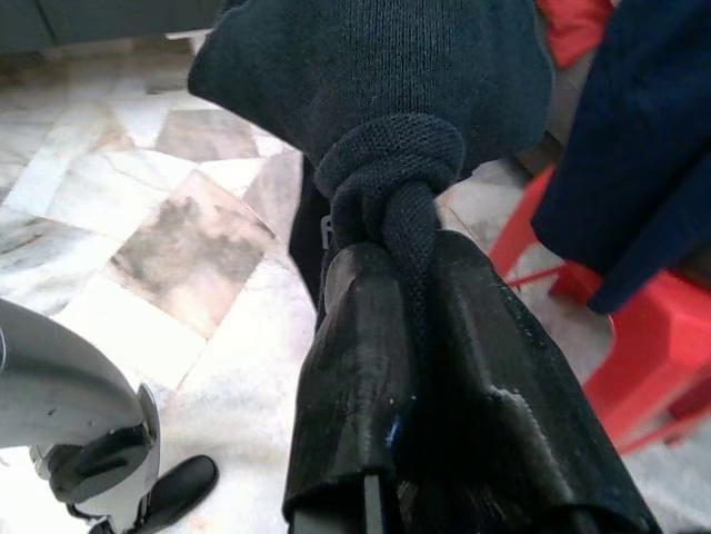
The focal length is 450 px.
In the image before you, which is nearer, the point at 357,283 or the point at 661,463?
the point at 357,283

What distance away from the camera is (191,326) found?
83.2cm

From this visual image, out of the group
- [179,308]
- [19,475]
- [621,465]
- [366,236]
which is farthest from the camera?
[179,308]

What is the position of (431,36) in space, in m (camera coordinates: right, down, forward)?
(0.016, -0.047, 0.093)

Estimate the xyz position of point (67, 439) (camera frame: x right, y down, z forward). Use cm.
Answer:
(-20.5, 12.5, 32.2)

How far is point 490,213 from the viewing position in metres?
1.022

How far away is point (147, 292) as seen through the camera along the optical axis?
877 mm

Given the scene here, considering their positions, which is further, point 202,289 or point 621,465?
point 202,289

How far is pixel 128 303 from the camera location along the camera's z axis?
0.860 m

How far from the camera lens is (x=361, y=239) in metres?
0.090

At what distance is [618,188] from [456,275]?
0.356 meters

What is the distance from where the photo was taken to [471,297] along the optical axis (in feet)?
0.215

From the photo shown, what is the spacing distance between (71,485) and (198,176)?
0.846 meters

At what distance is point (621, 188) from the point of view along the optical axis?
1.179ft

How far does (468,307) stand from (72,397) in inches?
12.51

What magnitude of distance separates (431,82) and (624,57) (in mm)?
319

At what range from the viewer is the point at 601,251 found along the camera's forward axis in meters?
0.409

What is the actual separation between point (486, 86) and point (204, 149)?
1155 mm

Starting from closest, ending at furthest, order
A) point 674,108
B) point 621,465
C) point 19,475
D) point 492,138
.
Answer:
point 621,465
point 492,138
point 674,108
point 19,475

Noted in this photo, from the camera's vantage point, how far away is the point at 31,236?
956 millimetres

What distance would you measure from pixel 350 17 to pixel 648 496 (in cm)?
83.5

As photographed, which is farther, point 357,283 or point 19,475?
point 19,475

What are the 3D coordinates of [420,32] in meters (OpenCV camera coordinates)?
(0.013, -0.048, 0.093)
